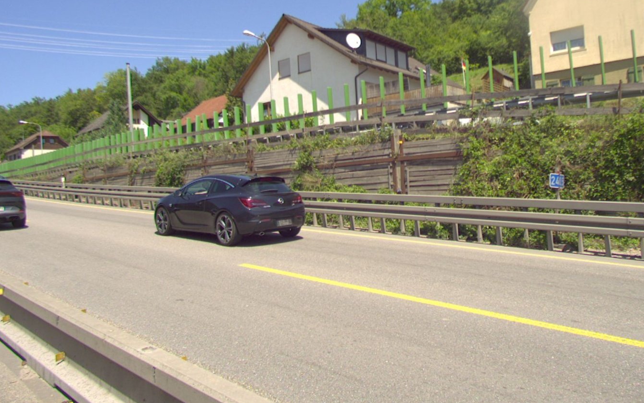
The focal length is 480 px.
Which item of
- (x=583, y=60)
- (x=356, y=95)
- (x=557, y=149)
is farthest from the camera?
(x=356, y=95)

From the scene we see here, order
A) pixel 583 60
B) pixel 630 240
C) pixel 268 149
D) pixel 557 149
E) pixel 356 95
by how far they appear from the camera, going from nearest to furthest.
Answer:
pixel 630 240 → pixel 557 149 → pixel 268 149 → pixel 583 60 → pixel 356 95

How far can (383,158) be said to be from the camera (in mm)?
12824

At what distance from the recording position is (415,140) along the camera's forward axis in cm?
1220

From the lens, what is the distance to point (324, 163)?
47.2 ft

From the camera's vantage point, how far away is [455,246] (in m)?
9.28

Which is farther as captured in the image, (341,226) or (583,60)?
(583,60)

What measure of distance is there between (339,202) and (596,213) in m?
5.10

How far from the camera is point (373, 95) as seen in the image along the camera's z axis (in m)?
29.8

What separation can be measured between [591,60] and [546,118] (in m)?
14.7

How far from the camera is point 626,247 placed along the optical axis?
27.8 ft

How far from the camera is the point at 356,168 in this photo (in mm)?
13450

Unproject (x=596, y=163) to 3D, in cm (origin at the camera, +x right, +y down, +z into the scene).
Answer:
(552, -72, 919)

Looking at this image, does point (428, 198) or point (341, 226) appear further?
point (428, 198)

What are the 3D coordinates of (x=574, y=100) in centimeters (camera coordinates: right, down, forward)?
(618, -238, 1114)

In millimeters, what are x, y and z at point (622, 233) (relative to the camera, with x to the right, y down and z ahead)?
(4966, 514, 7592)

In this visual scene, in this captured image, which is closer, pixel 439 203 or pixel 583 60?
pixel 439 203

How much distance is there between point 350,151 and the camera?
536 inches

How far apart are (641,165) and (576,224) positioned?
194cm

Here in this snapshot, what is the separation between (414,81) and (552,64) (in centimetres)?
1255

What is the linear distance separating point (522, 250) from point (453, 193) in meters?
2.89

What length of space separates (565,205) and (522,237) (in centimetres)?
108

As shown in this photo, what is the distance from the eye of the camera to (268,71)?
118ft
